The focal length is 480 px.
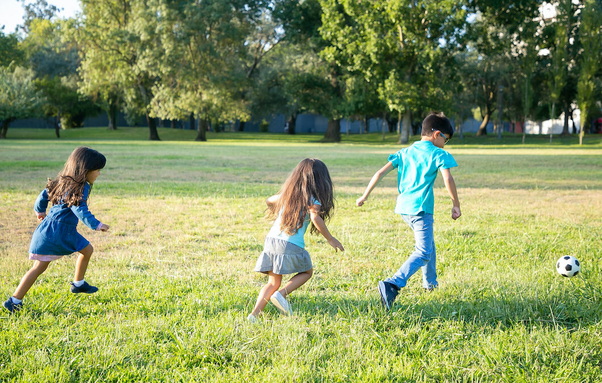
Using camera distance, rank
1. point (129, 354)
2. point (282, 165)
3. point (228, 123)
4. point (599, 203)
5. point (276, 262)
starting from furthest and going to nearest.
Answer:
1. point (228, 123)
2. point (282, 165)
3. point (599, 203)
4. point (276, 262)
5. point (129, 354)

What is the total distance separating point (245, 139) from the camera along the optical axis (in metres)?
46.8

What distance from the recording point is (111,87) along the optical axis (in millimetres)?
43156

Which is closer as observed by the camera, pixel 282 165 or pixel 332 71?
pixel 282 165

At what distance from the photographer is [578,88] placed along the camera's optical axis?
3391cm

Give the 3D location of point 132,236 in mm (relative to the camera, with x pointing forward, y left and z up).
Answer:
(5707, 1999, -533)

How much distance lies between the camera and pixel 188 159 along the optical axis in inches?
721

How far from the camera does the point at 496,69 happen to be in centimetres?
4634

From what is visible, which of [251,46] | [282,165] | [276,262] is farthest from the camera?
[251,46]

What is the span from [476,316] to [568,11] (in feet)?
134

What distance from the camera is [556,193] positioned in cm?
938

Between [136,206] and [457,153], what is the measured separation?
65.4 feet

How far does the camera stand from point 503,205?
801 centimetres

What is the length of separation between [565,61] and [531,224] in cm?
3533

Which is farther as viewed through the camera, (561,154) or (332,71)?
(332,71)

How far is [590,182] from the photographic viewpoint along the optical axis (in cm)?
1121

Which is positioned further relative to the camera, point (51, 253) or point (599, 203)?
point (599, 203)

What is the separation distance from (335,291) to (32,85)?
4707cm

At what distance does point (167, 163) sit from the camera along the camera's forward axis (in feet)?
54.4

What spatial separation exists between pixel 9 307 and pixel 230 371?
178 cm

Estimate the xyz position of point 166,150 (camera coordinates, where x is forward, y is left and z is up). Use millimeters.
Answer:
(25203, 7072, 2144)

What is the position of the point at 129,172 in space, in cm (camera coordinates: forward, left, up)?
(1309, 468, 51)

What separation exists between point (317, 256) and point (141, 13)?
3891 cm
